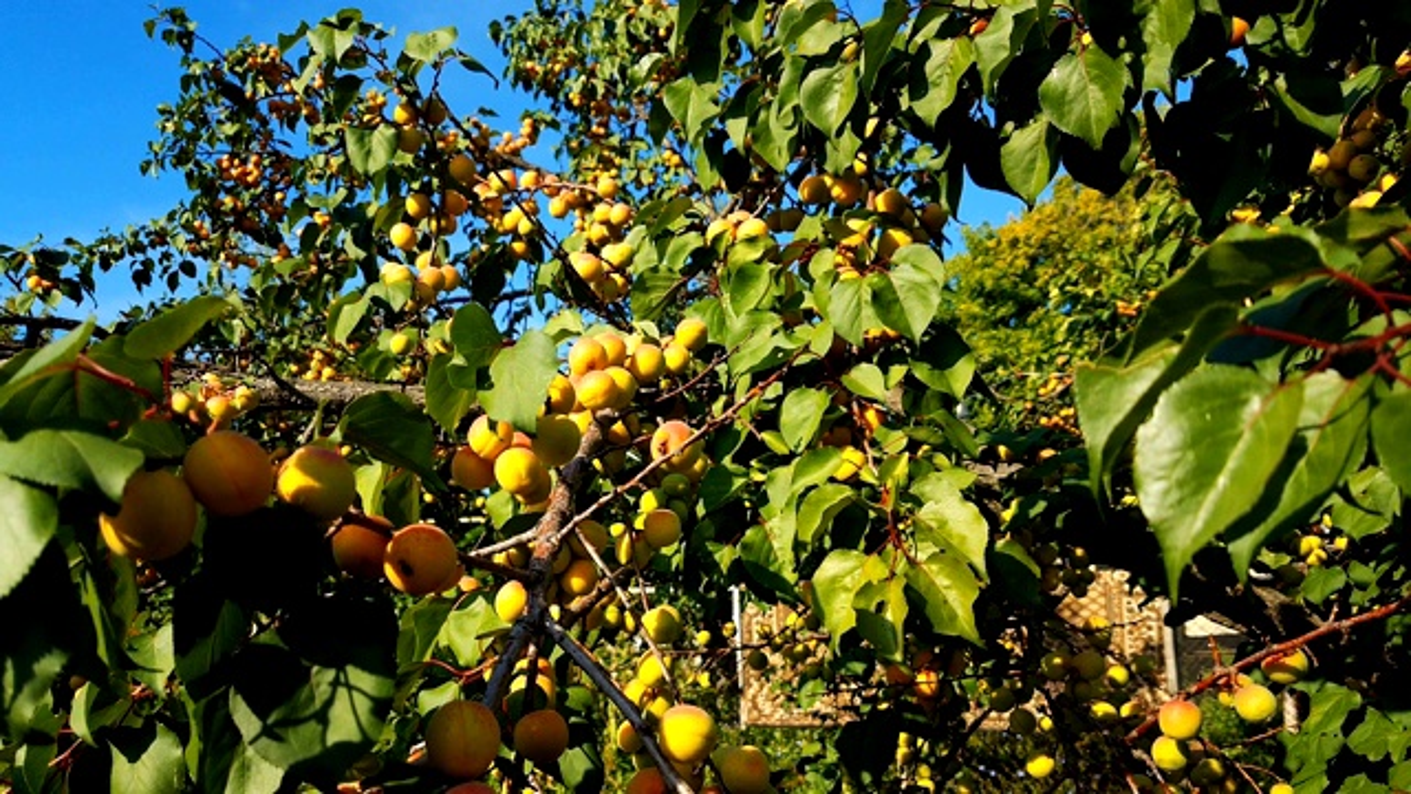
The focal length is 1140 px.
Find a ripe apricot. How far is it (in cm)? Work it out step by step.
Pixel: (151, 517)
Opposite edges: (113, 550), (188, 488)
Span in the image = √((188 - 113)² + (550 - 488)²) = 97 px
Real span ≈ 3.6 cm
Depth = focal length · real span / span in the image = 1140 · 3.6 / 97 = 42.3 cm
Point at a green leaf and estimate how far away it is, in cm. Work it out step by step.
Pixel: (1211, 455)
Opposite edges: (1171, 596), (1257, 376)
Span in the image = √((1257 - 1171)² + (596 - 376)²) = 236 px
Real span ≈ 7.5 cm
Depth = focal length · real span / span in the image = 1140 · 7.5 / 236 = 36.2 cm
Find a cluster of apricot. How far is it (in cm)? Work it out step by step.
Pixel: (223, 492)
Opposite edges: (100, 521), (347, 464)
Span in the image = √((347 - 100)² + (521 - 464)²) = 253 px
Real span ≈ 9.9 cm
Depth = focal length · real span / span in the image = 1140 · 9.9 / 253 = 44.6 cm
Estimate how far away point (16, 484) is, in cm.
36.5
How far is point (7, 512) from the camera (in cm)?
36.3
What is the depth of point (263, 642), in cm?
45.7
